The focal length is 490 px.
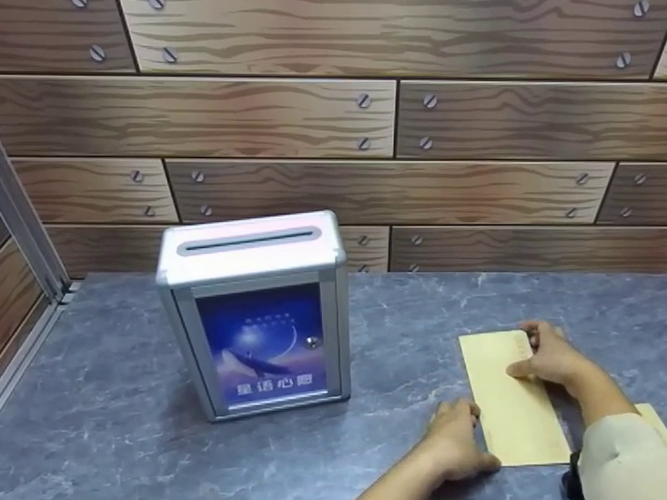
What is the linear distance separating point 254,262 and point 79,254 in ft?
1.74

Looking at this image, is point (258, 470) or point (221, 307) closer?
point (221, 307)

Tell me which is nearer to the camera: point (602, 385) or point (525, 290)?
point (602, 385)

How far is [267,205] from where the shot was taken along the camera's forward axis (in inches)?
32.53

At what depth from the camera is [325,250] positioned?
541mm

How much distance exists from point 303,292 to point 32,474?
422mm

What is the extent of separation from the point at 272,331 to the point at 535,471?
379 millimetres

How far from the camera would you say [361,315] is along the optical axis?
82.9 cm

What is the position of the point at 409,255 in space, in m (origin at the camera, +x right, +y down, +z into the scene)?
(0.137, 0.011, 0.885)

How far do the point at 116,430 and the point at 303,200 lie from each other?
42.7 cm

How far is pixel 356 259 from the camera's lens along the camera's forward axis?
895mm

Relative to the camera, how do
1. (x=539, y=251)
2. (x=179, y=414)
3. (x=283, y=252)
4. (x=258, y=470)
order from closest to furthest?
(x=283, y=252) < (x=258, y=470) < (x=179, y=414) < (x=539, y=251)

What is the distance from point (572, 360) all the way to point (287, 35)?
22.27 inches

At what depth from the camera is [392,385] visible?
71.6 cm

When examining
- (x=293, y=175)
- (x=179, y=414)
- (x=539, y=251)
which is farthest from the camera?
(x=539, y=251)

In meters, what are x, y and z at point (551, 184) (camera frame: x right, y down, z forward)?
(0.355, -0.106, 0.778)

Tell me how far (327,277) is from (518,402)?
35.6cm

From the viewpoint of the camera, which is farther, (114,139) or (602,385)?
(114,139)

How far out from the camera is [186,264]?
1.745 ft

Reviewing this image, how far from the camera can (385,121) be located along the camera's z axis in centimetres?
72.2

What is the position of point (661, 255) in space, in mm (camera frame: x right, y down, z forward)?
(608, 10, 870)

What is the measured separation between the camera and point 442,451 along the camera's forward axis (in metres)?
0.53

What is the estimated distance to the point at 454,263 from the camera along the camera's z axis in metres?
0.88
